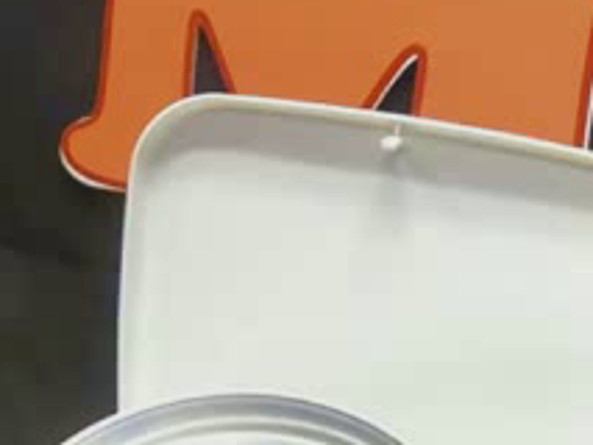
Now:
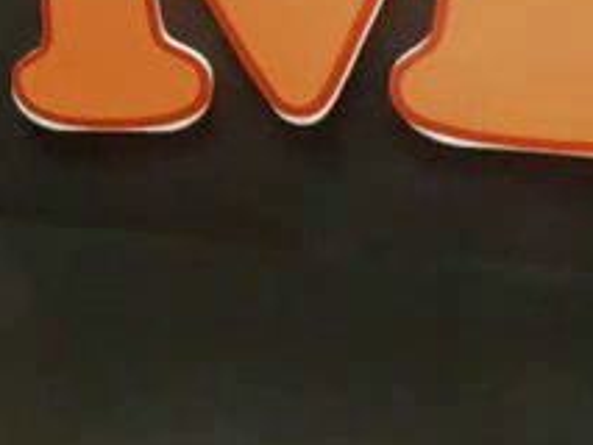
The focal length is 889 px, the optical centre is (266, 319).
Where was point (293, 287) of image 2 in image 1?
hidden
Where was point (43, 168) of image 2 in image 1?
[71, 215]
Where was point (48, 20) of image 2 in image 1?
[101, 95]
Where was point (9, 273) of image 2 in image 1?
[19, 301]
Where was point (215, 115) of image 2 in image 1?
hidden
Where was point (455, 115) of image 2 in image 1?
hidden
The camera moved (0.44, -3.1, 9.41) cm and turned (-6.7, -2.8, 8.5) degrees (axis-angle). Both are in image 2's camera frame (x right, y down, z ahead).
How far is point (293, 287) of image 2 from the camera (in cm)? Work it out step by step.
In image 1: hidden, so can't triangulate
Depth by eye: about 45.3 cm
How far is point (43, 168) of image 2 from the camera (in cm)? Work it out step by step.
In image 1: (71, 215)
Lens distortion: too large to triangulate
Depth by eye: about 46.0 cm
